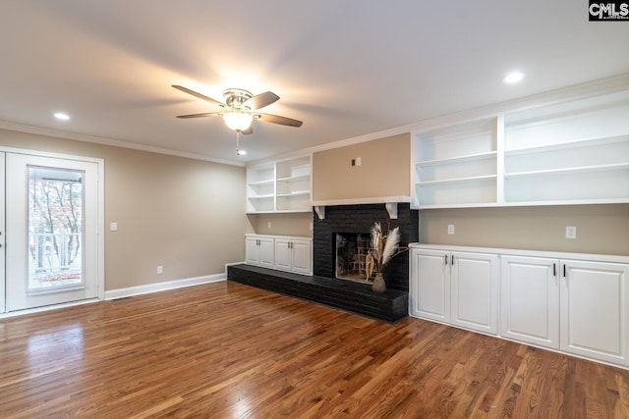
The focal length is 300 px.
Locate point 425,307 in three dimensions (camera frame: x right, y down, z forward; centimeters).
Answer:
(140, 124, 381)

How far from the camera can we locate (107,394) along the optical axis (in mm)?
2197

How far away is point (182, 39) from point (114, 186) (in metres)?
3.69

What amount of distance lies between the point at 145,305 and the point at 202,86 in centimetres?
333

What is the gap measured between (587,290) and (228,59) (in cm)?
371

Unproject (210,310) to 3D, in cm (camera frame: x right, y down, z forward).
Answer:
(-144, 141, 418)

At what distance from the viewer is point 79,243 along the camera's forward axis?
4.49 metres

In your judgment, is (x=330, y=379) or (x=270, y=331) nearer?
(x=330, y=379)

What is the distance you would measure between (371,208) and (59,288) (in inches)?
184

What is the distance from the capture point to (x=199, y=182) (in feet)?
19.3

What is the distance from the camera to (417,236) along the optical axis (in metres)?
4.12

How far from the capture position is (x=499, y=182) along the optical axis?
3295mm

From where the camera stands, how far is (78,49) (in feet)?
7.24

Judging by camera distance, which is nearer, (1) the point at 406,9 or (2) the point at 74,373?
(1) the point at 406,9

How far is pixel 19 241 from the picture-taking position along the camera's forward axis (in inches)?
158

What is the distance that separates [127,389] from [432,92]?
3.68m

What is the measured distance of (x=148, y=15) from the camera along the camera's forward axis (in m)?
1.82

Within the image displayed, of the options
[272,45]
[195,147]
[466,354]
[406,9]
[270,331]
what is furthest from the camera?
[195,147]

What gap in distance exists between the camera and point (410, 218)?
398cm

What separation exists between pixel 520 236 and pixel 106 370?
428 cm

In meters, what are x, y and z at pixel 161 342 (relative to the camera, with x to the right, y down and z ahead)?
(-1.58, 1.38, 3.12)

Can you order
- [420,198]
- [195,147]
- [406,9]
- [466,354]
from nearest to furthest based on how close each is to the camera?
[406,9] < [466,354] < [420,198] < [195,147]
